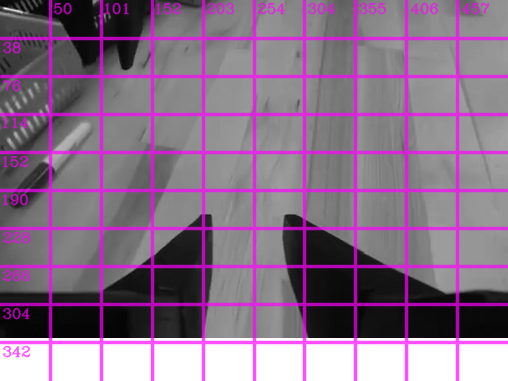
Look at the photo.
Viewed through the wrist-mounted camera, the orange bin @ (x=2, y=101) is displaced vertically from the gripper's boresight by 3.0 centimetres up.
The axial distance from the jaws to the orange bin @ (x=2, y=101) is 12.8 centimetres.
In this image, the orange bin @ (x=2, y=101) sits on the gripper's left.
